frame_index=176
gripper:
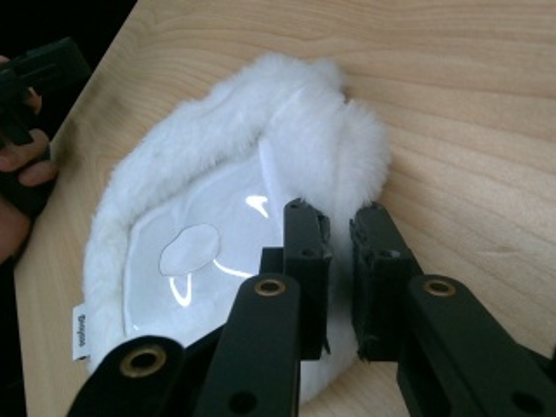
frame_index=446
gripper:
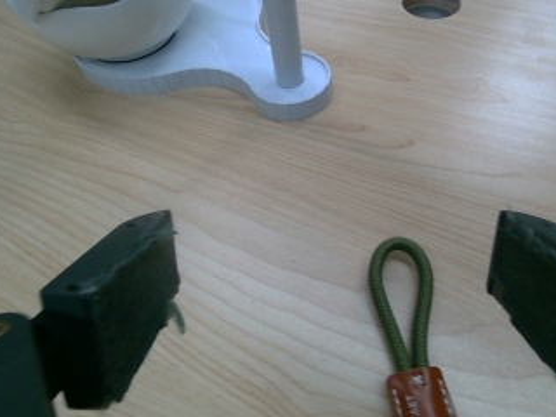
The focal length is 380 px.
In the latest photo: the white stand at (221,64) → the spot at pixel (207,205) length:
12 centimeters
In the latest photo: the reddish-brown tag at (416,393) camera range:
15 centimeters
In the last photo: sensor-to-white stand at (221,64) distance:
29 centimeters
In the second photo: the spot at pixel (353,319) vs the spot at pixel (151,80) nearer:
The spot at pixel (353,319)
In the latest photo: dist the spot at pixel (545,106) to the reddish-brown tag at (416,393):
21 centimeters
